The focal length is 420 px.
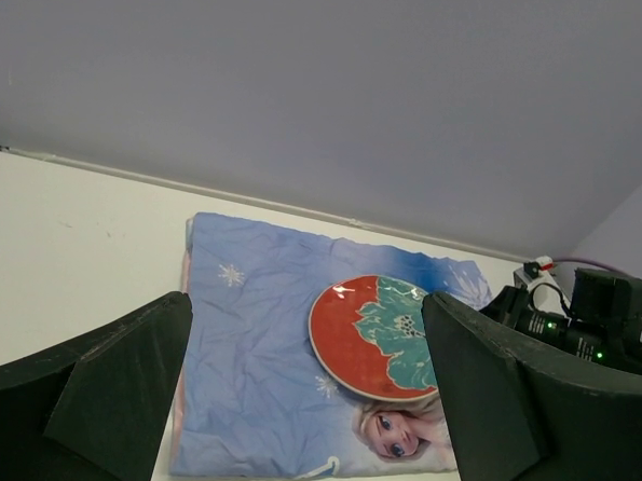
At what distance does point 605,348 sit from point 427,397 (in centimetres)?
21.8

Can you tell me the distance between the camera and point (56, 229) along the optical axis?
552mm

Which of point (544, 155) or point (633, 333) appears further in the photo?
point (544, 155)

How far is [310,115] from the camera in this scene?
691mm

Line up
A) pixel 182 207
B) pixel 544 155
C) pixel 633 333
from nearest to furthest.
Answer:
pixel 633 333
pixel 182 207
pixel 544 155

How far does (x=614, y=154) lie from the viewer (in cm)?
81.6

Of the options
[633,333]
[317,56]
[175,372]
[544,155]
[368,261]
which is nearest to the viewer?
[175,372]

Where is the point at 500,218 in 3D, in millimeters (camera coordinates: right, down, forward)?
(382, -47, 896)

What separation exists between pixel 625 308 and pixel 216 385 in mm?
459

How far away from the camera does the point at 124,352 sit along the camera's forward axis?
0.330 ft

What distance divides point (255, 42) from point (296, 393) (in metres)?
0.479

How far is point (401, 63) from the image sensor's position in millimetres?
650

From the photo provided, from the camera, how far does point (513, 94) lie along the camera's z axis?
707 millimetres

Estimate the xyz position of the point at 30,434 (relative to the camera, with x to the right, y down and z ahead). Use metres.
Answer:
(-0.048, 0.032, 0.069)

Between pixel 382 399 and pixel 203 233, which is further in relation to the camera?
pixel 203 233

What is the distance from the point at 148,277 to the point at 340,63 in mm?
415

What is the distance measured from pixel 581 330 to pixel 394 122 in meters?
0.422

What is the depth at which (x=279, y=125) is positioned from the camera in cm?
69.7

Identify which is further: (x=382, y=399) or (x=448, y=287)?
(x=448, y=287)

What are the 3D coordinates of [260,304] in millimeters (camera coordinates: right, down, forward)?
(-83, 88, 577)

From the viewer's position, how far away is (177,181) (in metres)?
0.738

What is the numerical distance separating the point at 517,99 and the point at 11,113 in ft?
2.622

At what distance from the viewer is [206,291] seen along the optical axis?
1.835 feet
